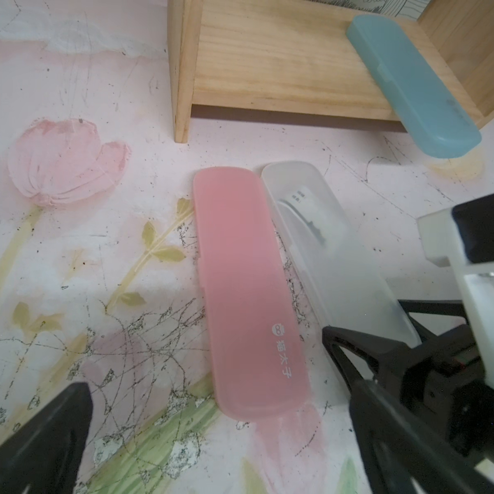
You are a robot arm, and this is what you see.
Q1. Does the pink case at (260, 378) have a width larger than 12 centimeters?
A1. No.

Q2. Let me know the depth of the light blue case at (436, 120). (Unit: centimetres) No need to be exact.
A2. Approx. 29 centimeters.

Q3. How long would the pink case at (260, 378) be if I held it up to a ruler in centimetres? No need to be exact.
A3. Approx. 21 centimeters.

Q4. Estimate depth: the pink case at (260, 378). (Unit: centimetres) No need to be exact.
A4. Approx. 21 centimeters.

